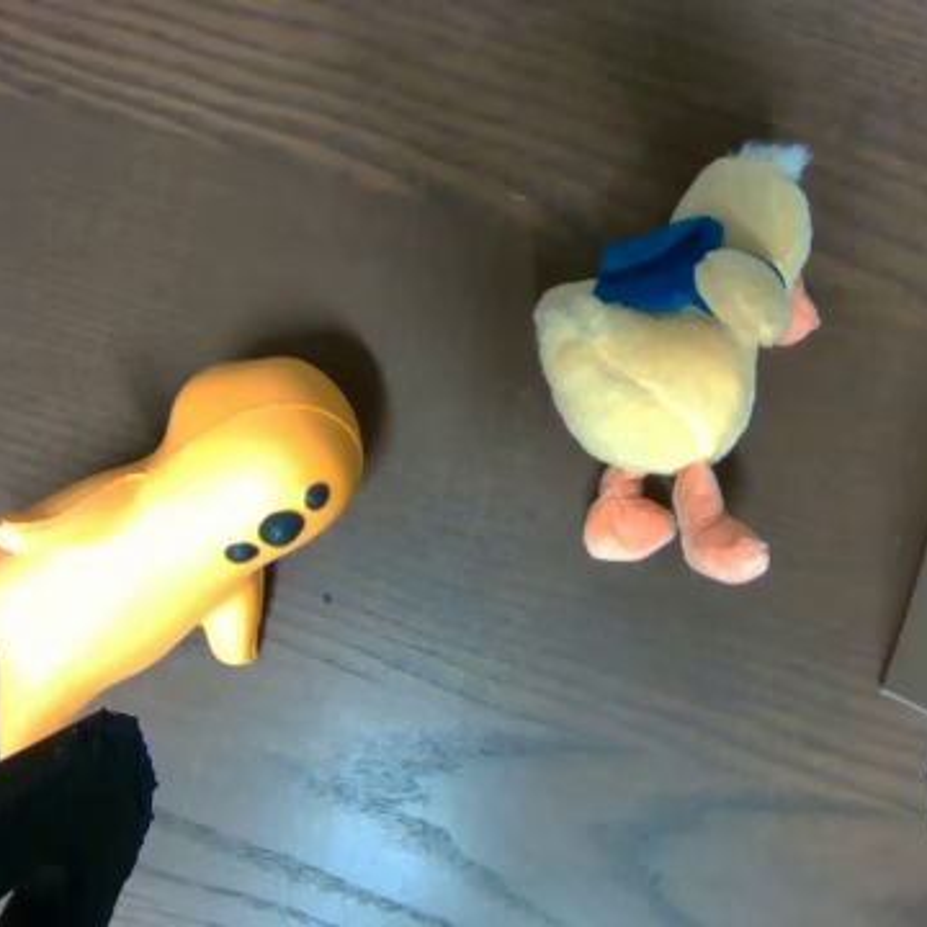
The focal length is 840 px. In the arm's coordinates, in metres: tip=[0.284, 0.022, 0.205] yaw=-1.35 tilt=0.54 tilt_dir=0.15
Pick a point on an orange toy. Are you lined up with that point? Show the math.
Orange toy: at (127, 565)
Going straight down, the gripper lands at: (505, 605)
Gap right in the picture ≈ -0.112 m
Gap up in the picture ≈ 0.017 m
Picture right, in the arm's axes = (cos(yaw), sin(yaw)) = (cos(-1.35), sin(-1.35)) = (0.219, -0.976)
Picture up, in the arm's axes = (-sin(yaw), cos(yaw)) = (0.976, 0.219)
Move = gap right · picture right + gap up · picture up = -0.112 · (0.219, -0.976) + 0.017 · (0.976, 0.219) = (-0.008, 0.113) m
New position = tip + move = (0.284, 0.022) + (-0.008, 0.113) = (0.276, 0.135) m
Distance to move = √((-0.008)² + 0.113²) = 0.113 m
Lined up (within 0.02 m)? 0.113 ≥ 0.02, so no
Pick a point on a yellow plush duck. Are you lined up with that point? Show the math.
Yellow plush duck: at (655, 333)
Going straight down, the gripper lands at: (505, 605)
Gap right in the picture ≈ 0.045 m
Gap up in the picture ≈ 0.087 m
Picture right, in the arm's axes = (cos(yaw), sin(yaw)) = (cos(-1.35), sin(-1.35)) = (0.219, -0.976)
Picture up, in the arm's axes = (-sin(yaw), cos(yaw)) = (0.976, 0.219)
Move = gap right · picture right + gap up · picture up = 0.045 · (0.219, -0.976) + 0.087 · (0.976, 0.219) = (0.095, -0.025) m
New position = tip + move = (0.284, 0.022) + (0.095, -0.025) = (0.379, -0.003) m
Distance to move = √(0.095² + (-0.025)²) = 0.098 m
Lined up (within 0.02 m)? 0.098 ≥ 0.02, so no
